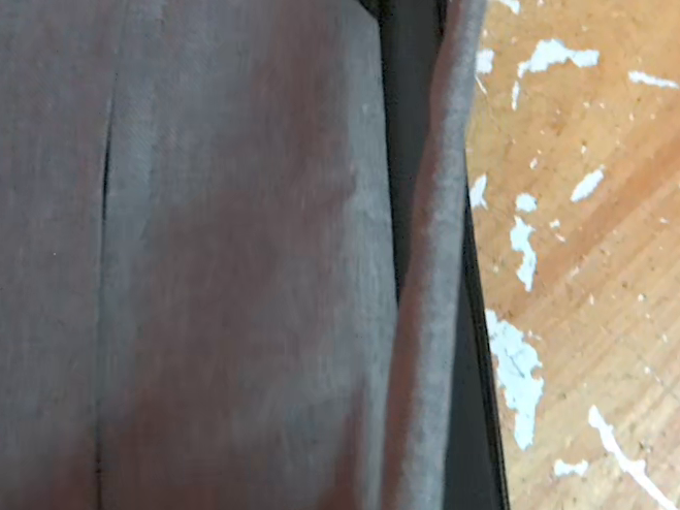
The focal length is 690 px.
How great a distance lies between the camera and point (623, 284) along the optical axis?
0.759 ft

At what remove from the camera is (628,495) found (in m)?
0.220

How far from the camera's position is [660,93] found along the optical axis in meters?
0.244

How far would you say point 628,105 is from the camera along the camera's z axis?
0.797ft

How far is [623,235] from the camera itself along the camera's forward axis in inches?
9.23

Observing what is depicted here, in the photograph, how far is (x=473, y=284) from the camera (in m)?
0.220
